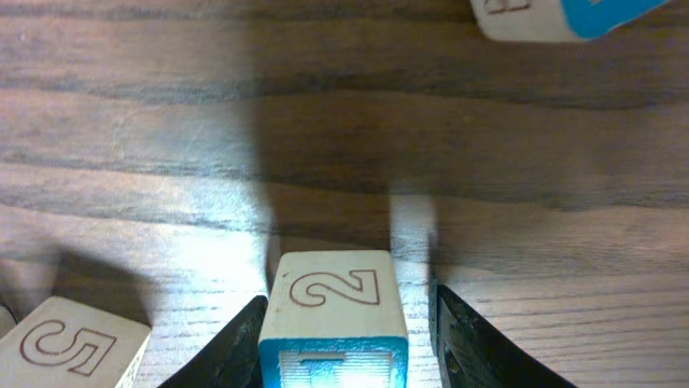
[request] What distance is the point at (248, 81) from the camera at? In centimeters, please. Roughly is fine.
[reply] Somewhere near 8 cm.
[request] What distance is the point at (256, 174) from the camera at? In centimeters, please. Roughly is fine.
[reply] Somewhere near 9 cm.
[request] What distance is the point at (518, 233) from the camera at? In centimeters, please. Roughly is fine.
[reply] Somewhere near 9 cm.
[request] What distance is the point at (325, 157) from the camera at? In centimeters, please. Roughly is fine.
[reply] Somewhere near 8 cm.
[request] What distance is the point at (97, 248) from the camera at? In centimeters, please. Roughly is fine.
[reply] Somewhere near 9 cm.
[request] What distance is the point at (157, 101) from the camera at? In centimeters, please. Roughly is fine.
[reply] Somewhere near 8 cm.
